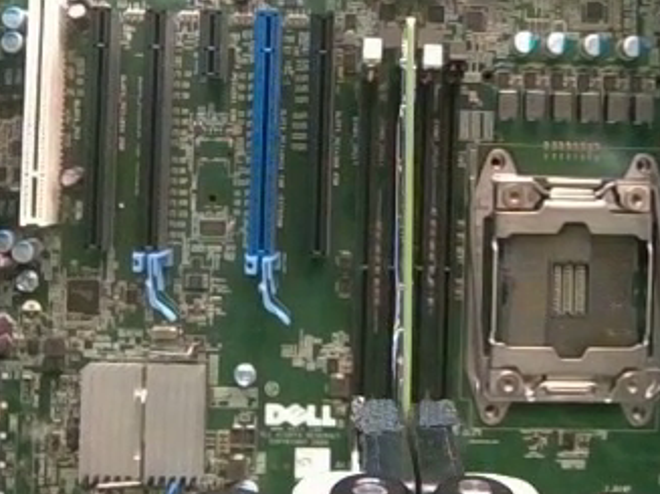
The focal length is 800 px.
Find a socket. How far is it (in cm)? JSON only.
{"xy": [570, 283], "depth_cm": 29.8}
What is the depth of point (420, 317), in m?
0.296
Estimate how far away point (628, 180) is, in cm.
30.0
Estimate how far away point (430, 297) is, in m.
0.296
